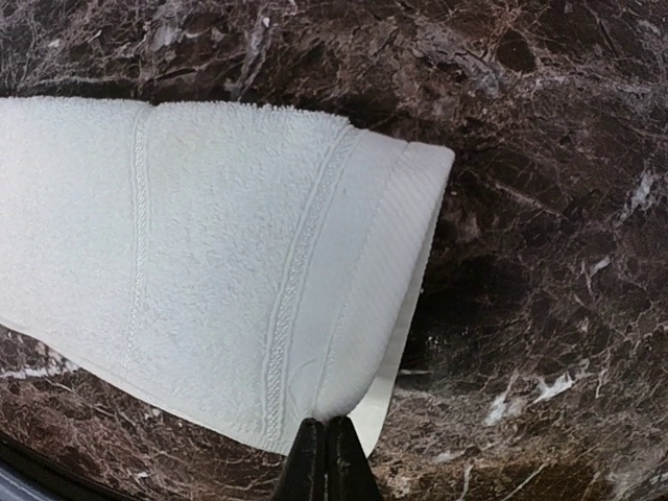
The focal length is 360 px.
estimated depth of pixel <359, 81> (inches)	4.4
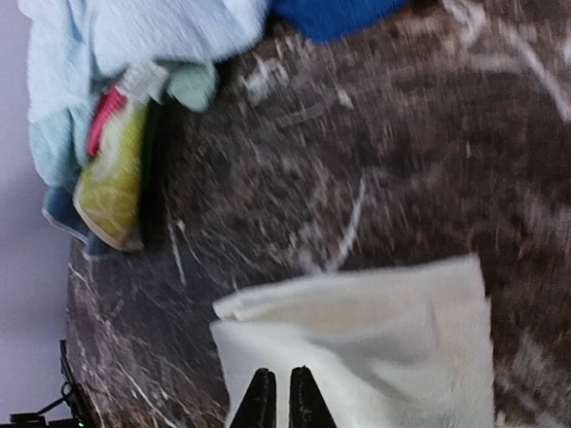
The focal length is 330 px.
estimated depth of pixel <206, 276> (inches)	7.9
